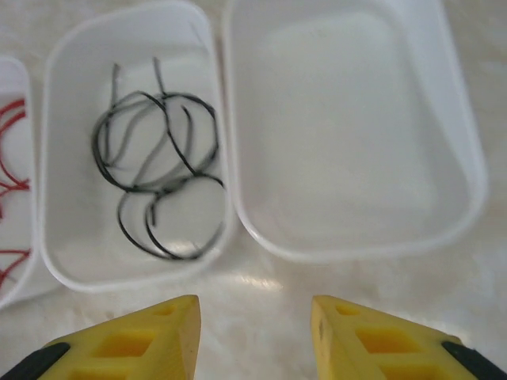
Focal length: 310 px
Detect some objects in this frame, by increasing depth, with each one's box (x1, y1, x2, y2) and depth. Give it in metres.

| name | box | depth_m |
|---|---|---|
| white plastic container | [0, 56, 59, 309] | 0.245 |
| white plastic container | [41, 1, 237, 292] | 0.276 |
| white plastic container | [224, 0, 487, 263] | 0.280 |
| black wire | [91, 58, 224, 260] | 0.300 |

